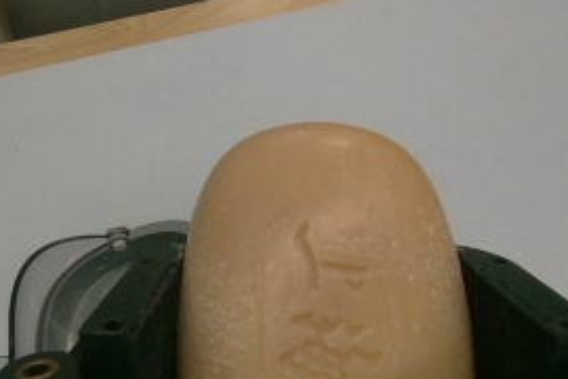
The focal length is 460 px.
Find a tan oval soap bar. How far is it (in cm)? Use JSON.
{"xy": [327, 371], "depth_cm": 7.1}
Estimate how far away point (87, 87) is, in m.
0.314
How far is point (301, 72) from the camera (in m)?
0.326
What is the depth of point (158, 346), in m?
0.076
